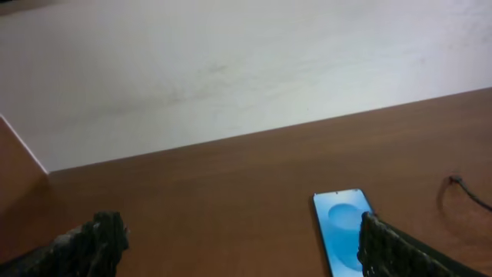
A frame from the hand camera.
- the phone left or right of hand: right
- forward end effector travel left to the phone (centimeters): 20.9
